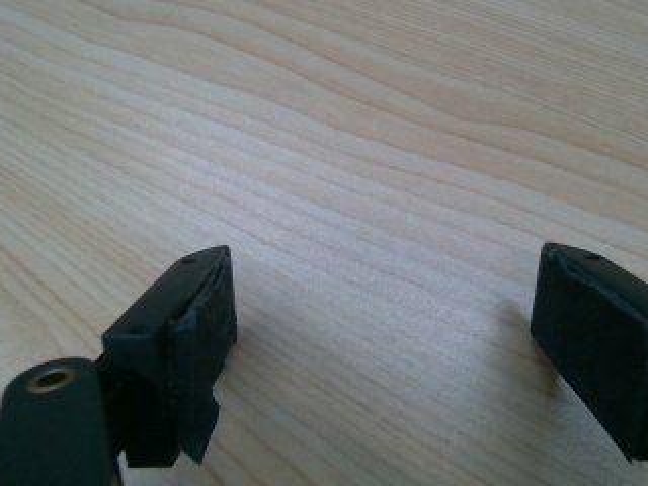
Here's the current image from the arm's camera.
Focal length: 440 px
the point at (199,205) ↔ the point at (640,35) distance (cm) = 16
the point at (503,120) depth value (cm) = 13
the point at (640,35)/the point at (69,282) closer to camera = point at (69,282)
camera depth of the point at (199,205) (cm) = 12
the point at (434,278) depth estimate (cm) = 11
